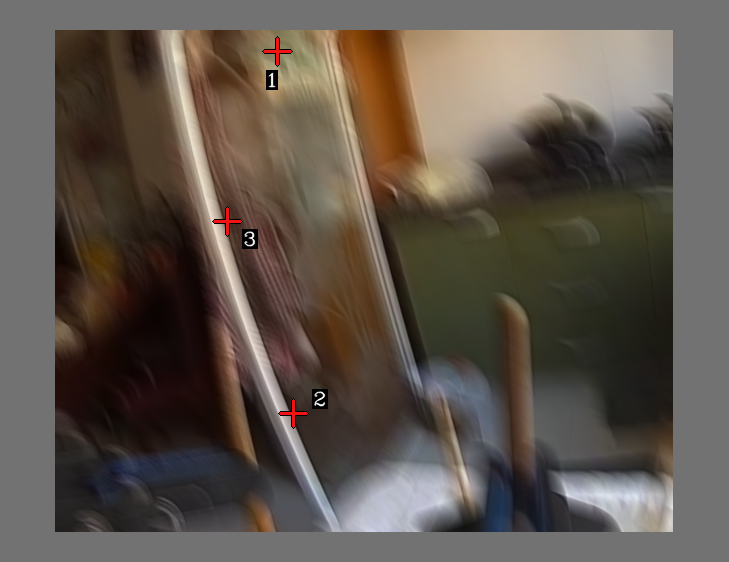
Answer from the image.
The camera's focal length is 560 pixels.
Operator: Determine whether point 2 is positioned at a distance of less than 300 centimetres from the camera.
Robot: Yep
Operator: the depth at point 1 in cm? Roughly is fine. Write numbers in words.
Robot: One hundred fifty-three centimetres
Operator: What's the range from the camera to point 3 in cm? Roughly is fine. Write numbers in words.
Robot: One hundred twenty-nine centimetres
